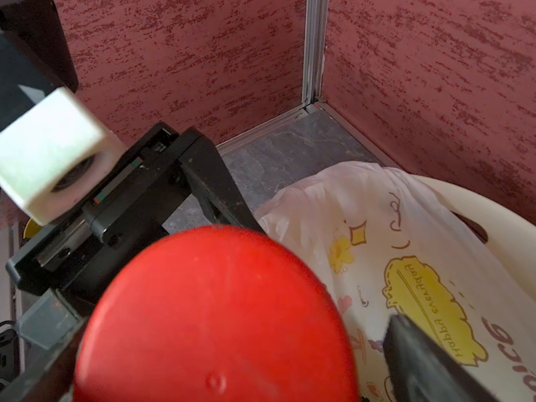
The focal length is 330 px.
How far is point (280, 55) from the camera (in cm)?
74.4
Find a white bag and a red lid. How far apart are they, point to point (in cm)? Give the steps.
White bag: at (390, 251), depth ≈ 30.4 cm
Red lid: at (215, 356), depth ≈ 7.0 cm
Gap in the image plane ≈ 15.4 cm
Depth gap = 30.4 - 7.0 = 23.4 cm
Total distance = √(gap in the image plane² + depth gap²) = √(15.4² + 23.4²) = 28.0 cm
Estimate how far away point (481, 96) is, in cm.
46.7
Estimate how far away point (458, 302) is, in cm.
27.5
